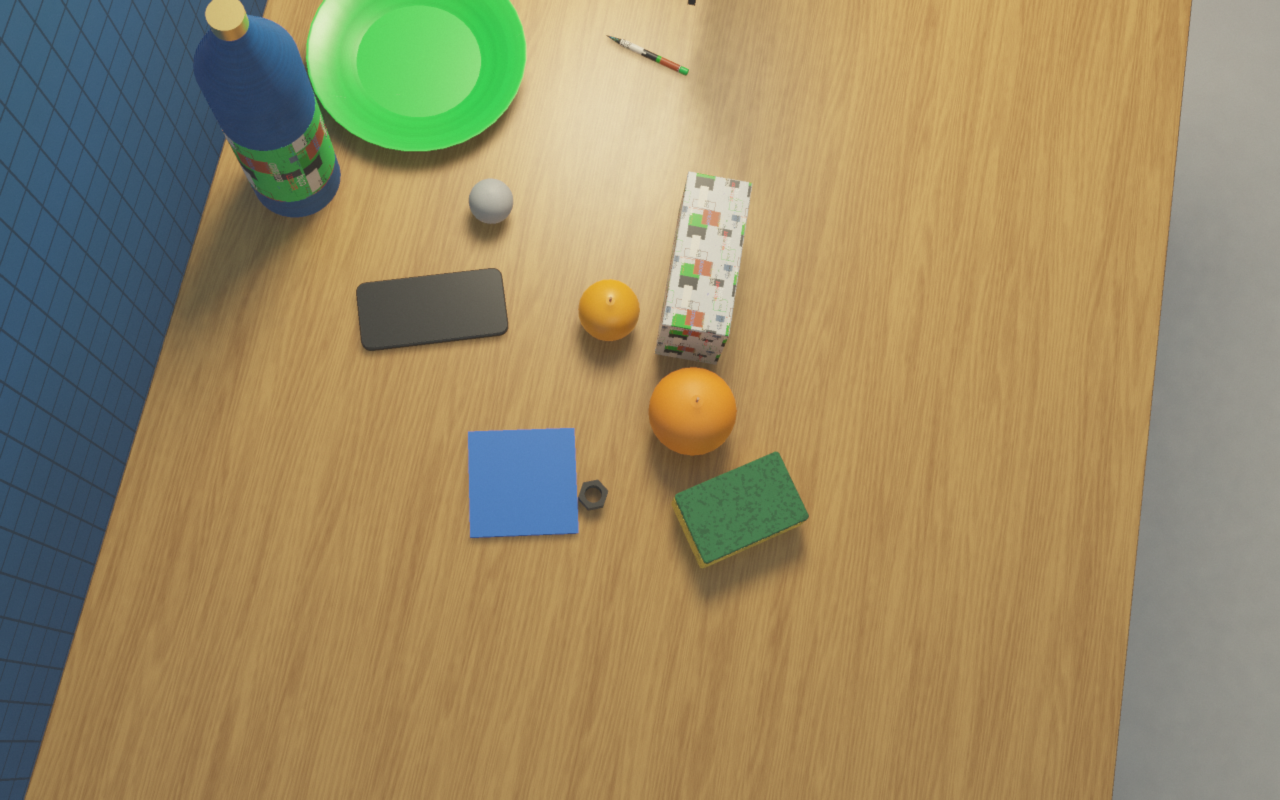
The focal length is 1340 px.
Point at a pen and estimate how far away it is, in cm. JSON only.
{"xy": [650, 55], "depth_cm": 140.2}
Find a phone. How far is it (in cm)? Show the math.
Pixel: (431, 309)
Opposite edges: (359, 317), (505, 300)
Size in the image = √((505 - 359)² + (317 - 300)²) = 147 px
Real size ≈ 14.3 cm
Depth = focal length · real size / size in the image = 1340 · 14.3 / 147 = 130.4 cm
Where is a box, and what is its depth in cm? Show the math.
Pixel: (703, 268)
Opposite edges: (689, 359), (719, 177)
Size in the image = √((719 - 689)² + (359 - 177)²) = 184 px
Real size ≈ 17.6 cm
Depth = focal length · real size / size in the image = 1340 · 17.6 / 184 = 128.2 cm
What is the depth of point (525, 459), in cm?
128.8
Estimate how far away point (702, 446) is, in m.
1.252
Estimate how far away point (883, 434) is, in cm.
132.4
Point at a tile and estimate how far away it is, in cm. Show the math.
Pixel: (522, 482)
Opposite edges: (469, 484), (576, 480)
Size in the image = √((576 - 469)² + (484 - 480)²) = 107 px
Real size ≈ 10.2 cm
Depth = focal length · real size / size in the image = 1340 · 10.2 / 107 = 127.7 cm
